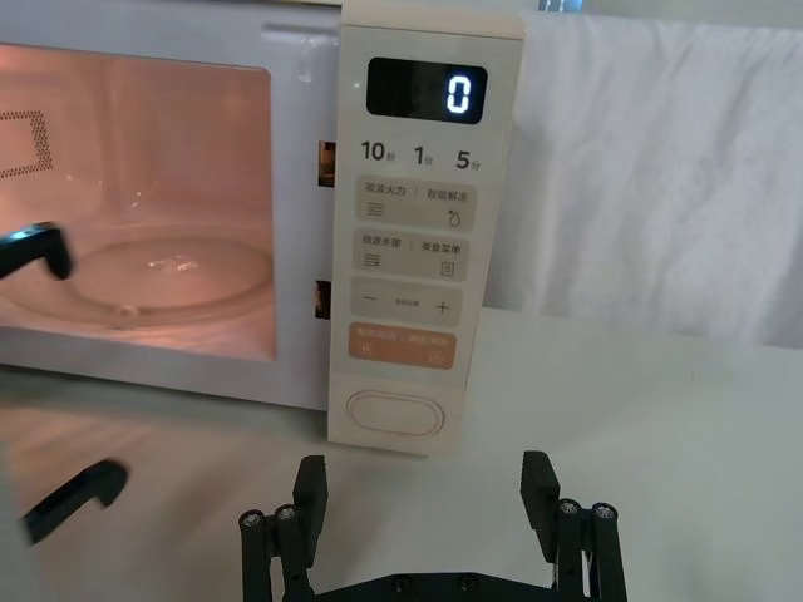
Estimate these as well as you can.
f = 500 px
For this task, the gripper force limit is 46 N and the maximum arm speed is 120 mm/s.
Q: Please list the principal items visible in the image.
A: Microwave oven, black gripper, white cloth, pale work surface
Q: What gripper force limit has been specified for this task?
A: 46 N
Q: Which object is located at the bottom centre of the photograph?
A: A black two-fingered gripper
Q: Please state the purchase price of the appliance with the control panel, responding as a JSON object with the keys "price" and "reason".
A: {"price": null, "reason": "The purchase price cannot be determined from the photograph."}
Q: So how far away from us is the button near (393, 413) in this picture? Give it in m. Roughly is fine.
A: Approx. 0.29 m.
